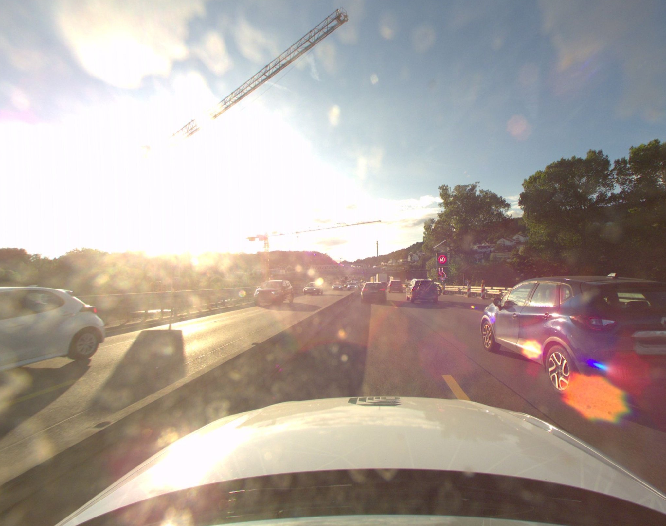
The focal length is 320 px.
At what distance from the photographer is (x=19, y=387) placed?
17.0ft

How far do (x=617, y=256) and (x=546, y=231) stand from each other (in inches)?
725

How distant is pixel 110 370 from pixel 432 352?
595 cm

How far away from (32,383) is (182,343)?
302cm

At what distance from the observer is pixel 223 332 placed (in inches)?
386

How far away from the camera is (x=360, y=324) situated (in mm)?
10910

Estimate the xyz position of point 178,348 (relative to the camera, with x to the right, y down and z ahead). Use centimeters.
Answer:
(-347, 194, 765)

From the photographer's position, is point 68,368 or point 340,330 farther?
point 340,330

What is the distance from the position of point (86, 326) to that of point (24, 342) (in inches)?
44.8

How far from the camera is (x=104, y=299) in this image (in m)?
7.61

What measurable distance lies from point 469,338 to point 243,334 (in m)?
6.24

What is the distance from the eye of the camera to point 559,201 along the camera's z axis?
55694mm

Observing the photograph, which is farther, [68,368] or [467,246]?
[467,246]

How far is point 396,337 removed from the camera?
8085 millimetres

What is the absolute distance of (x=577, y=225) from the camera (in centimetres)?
5250

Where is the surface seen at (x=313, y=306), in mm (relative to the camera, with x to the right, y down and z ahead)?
(-1076, 2638, 19740)

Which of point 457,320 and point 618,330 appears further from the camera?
point 457,320

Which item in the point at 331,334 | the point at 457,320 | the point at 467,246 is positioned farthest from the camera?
the point at 467,246

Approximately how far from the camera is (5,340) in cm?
554

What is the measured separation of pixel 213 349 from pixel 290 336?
199cm

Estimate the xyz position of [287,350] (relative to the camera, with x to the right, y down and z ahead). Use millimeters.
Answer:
(-835, 1685, 6220)

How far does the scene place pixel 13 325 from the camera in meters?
5.73

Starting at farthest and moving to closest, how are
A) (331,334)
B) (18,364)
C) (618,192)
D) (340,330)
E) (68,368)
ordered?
(618,192)
(340,330)
(331,334)
(68,368)
(18,364)
